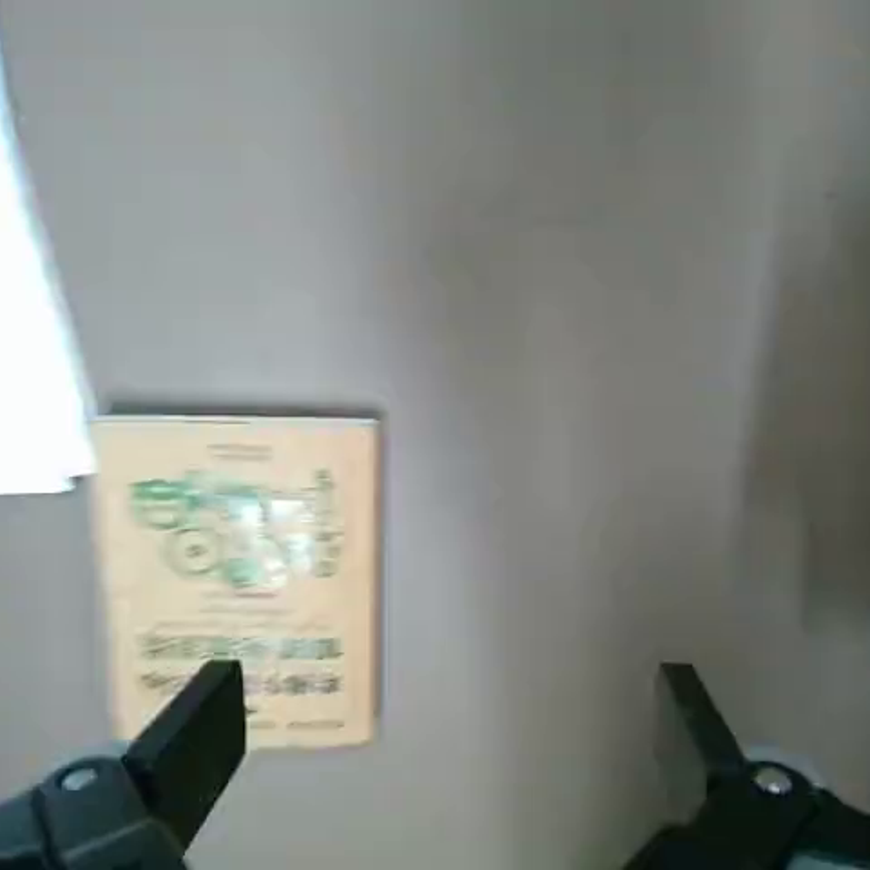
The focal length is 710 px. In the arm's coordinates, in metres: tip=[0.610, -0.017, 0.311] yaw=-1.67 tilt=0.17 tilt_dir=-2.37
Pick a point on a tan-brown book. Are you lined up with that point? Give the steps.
Tan-brown book: at (238, 580)
Going straight down, the gripper lands at: (424, 412)
Gap right in the image ~ -0.124 m
Gap up in the image ~ -0.106 m
Image right, in the arm's axes = (cos(yaw), sin(yaw)) = (cos(-1.67), sin(-1.67)) = (-0.099, -0.995)
Image up, in the arm's axes = (-sin(yaw), cos(yaw)) = (0.995, -0.099)
Move = gap right * image right + gap up * image up = -0.124 * (-0.099, -0.995) + (-0.106) * (0.995, -0.099) = (-0.093, 0.134) m
New position = tip + move = (0.610, -0.017) + (-0.093, 0.134) = (0.517, 0.117) m
Distance to move = sqrt((-0.093)**2 + 0.134**2) = 0.163 m
Lined up (within 0.02 m)? 0.163 >= 0.02, so no
